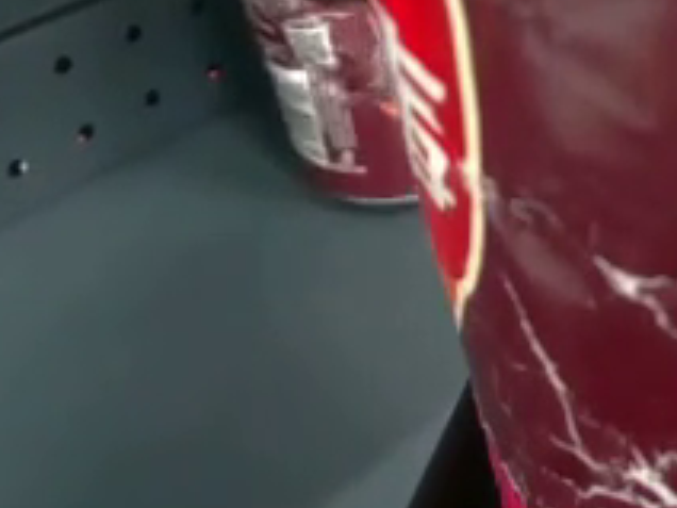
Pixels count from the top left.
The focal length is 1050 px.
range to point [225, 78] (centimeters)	39.5
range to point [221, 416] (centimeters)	29.8
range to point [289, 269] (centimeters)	33.8
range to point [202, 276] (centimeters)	33.9
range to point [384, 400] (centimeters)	29.7
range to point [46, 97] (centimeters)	35.4
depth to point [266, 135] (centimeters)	39.0
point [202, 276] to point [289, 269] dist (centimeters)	2.5
